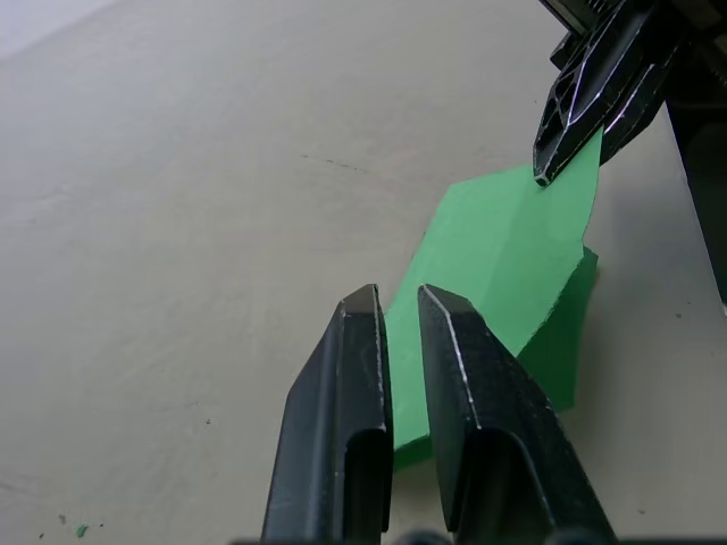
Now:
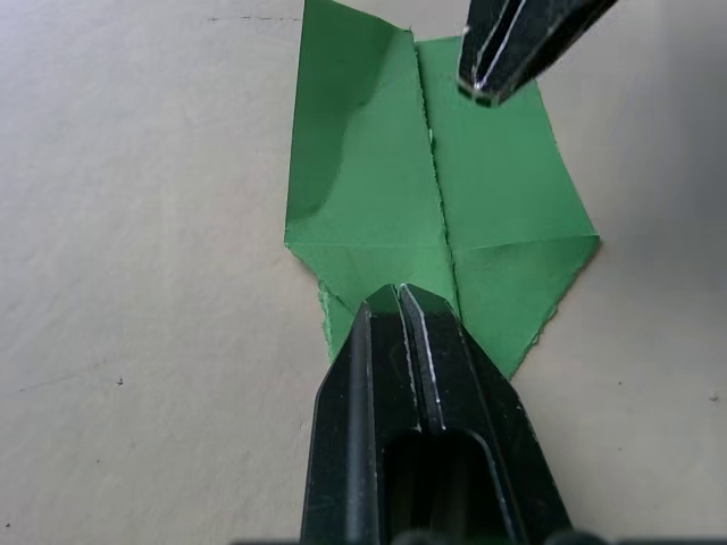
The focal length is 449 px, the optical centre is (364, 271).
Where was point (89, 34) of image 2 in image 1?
[208, 144]
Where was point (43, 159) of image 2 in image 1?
[162, 231]
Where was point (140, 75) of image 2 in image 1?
[245, 184]
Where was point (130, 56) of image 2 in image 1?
[238, 168]
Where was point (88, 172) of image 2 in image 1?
[197, 249]
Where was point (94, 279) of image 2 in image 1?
[194, 335]
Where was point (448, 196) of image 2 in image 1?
hidden
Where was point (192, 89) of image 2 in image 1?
[285, 204]
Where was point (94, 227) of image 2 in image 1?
[198, 294]
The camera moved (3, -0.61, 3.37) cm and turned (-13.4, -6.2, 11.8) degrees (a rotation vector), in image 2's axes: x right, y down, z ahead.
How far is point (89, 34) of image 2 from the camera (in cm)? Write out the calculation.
Same point in image 1: (208, 144)
Lens distortion: small
Corrected for the turn = (208, 144) rotated by (13.4, 6.2, -11.8) degrees = (214, 61)
Disparity in x = 214 - 89 = 125 px
Pixels from centre = 214 - 364 = -150 px
Depth = (focal length · move right - pixels from centre · move ahead) / disparity = (449 · 3 - (-150) · 3.37) / 125 = (1347 - (-505.5)) / 125 = 1852.5 / 125 = 14.8 cm
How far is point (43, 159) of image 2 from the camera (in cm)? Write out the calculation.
Same point in image 1: (162, 231)
Lens distortion: small
Corrected for the turn = (162, 231) rotated by (13.4, 6.2, -11.8) degrees = (197, 164)
Disparity in x = 197 - 43 = 154 px
Pixels from centre = 197 - 364 = -167 px
Depth = (focal length · move right - pixels from centre · move ahead) / disparity = (449 · 3 - (-167) · 3.37) / 154 = (1347 - (-562.79)) / 154 = 1909.79 / 154 = 12.4 cm
